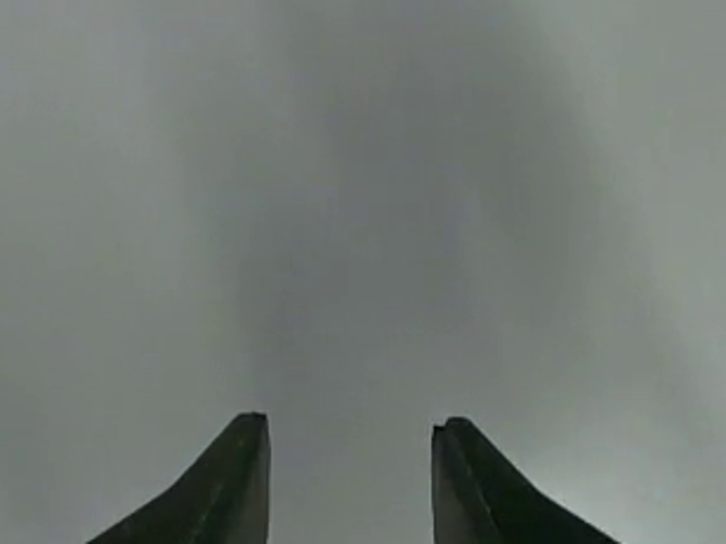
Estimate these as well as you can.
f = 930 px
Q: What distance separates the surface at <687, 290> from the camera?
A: approx. 245 millimetres
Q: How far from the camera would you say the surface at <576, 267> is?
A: approx. 248 millimetres
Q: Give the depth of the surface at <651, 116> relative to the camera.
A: approx. 247 millimetres
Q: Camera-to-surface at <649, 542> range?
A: approx. 245 millimetres
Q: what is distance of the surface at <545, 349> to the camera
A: approx. 249 millimetres
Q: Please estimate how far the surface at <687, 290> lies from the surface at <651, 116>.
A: approx. 47 millimetres
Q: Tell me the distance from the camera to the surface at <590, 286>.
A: approx. 248 millimetres
